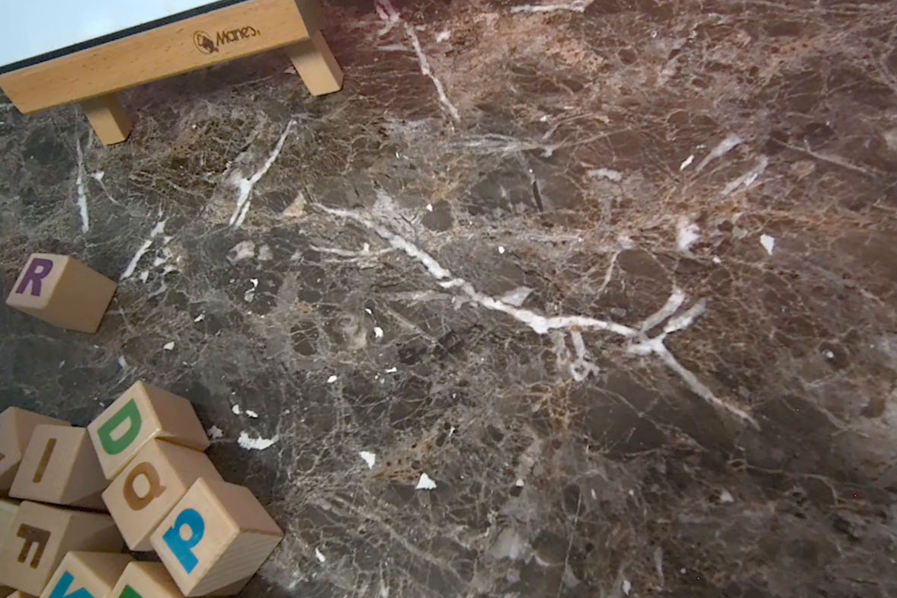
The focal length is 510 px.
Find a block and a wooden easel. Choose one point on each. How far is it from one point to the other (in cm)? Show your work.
Block: at (216, 536), depth ≈ 19.0 cm
Wooden easel: at (277, 22), depth ≈ 25.4 cm
Difference in the image plane ≈ 21.6 cm
Depth difference = 25.4 - 19.0 = 6.4 cm
Distance = √(difference in the image plane² + depth difference²) = √(21.6² + 6.4²) = 22.5 cm
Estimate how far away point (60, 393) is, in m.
0.28
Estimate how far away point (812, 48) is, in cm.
23.4
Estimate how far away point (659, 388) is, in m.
0.20
